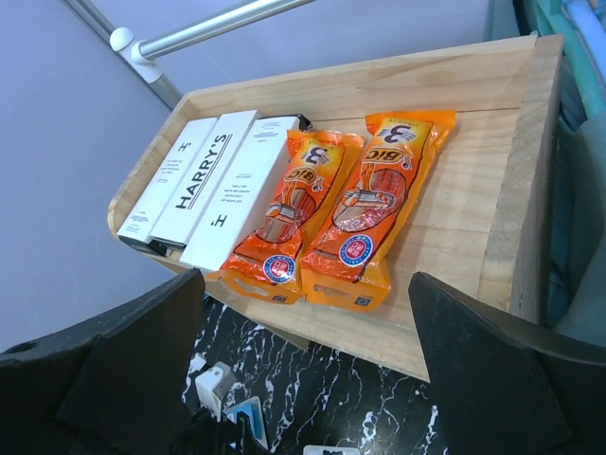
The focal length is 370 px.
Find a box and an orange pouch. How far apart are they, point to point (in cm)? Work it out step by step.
Box: at (173, 229), depth ≈ 35.8 cm
Orange pouch: at (263, 263), depth ≈ 28.8 cm
Difference across the image ≈ 9.9 cm
Depth difference = 35.8 - 28.8 = 7.0 cm
Total distance = √(difference across the image² + depth difference²) = √(9.9² + 7.0²) = 12.1 cm
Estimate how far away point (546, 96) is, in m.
0.22
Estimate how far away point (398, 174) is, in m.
0.27
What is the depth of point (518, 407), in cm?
7.1
